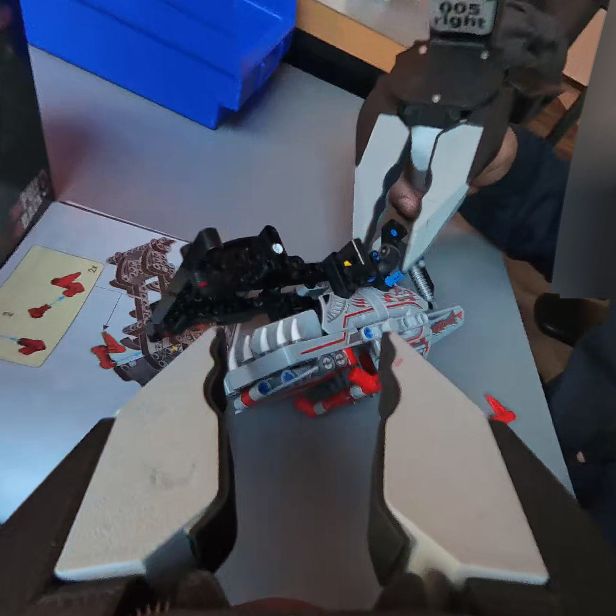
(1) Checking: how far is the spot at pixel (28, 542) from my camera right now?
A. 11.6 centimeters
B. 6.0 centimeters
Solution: B
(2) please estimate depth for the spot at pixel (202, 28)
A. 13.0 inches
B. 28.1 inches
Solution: A
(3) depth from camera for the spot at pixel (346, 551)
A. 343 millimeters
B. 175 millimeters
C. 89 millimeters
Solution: B
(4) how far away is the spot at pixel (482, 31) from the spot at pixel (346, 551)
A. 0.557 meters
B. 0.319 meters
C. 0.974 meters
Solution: B
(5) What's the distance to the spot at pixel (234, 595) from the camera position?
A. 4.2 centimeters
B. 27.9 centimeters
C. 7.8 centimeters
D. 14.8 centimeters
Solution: D
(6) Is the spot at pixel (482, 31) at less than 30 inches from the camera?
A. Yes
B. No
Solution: A
